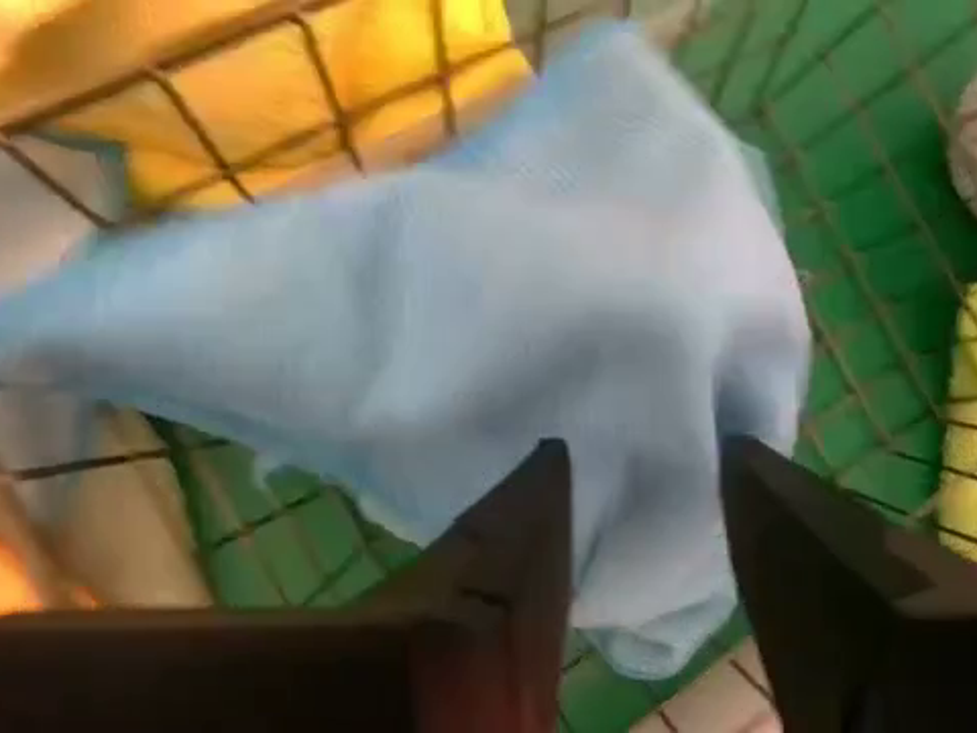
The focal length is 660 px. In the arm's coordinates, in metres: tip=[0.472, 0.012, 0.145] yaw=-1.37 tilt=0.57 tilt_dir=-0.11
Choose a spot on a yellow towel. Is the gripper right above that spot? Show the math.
Yellow towel: at (17, 49)
Spot straight below the gripper: (595, 481)
Gap right in the image ≈ -0.143 m
Gap up in the image ≈ 0.108 m
Image right, in the arm's axes = (cos(yaw), sin(yaw)) = (cos(-1.37), sin(-1.37)) = (0.199, -0.980)
Image up, in the arm's axes = (-sin(yaw), cos(yaw)) = (0.980, 0.199)
Move = gap right * image right + gap up * image up = -0.143 * (0.199, -0.980) + 0.108 * (0.980, 0.199) = (0.077, 0.162) m
Target = tip + move = (0.472, 0.012) + (0.077, 0.162) = (0.549, 0.174) m
Length of the move = sqrt(0.077^2 + 0.162^2) = 0.179 m
Lined up (within 0.02 m)? 0.179 >= 0.02, so no
